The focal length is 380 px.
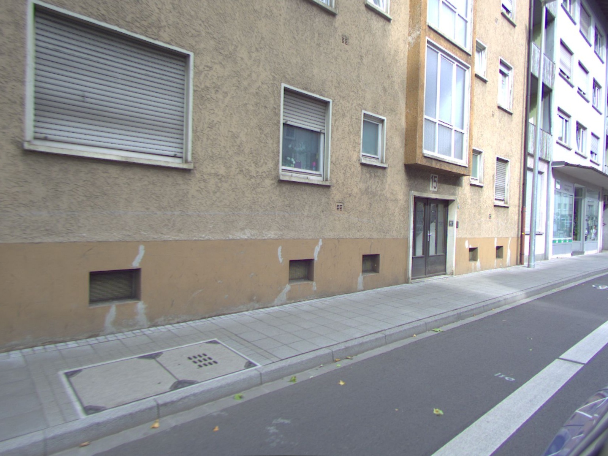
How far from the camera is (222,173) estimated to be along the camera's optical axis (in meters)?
5.27

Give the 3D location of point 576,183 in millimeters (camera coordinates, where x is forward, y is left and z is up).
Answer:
(20297, -14090, 2210)

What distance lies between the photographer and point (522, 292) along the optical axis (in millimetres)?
8189

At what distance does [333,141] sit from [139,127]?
11.3 feet

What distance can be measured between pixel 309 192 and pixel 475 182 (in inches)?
252

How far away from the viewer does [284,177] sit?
603cm

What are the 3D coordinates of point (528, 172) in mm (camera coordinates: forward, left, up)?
(13489, -7748, 1846)

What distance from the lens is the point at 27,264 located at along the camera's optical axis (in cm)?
375

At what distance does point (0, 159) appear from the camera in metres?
3.57

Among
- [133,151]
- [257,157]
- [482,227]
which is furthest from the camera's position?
[482,227]

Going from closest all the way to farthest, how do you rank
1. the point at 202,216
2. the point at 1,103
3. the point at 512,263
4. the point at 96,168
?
the point at 1,103, the point at 96,168, the point at 202,216, the point at 512,263

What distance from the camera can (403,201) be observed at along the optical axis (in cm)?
843

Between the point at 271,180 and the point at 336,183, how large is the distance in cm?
154

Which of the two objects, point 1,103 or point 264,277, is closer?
point 1,103

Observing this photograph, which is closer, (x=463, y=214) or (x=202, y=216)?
(x=202, y=216)

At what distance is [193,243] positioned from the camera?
5028 mm

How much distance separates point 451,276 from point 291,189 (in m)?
5.51

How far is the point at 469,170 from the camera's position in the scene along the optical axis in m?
9.90

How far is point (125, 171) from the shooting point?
4386 millimetres

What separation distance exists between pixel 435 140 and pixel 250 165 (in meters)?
5.18

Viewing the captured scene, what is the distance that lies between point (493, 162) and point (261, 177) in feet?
28.8

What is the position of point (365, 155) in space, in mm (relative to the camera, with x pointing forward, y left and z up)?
(7623, -1222, 1398)

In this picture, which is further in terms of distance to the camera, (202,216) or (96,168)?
(202,216)
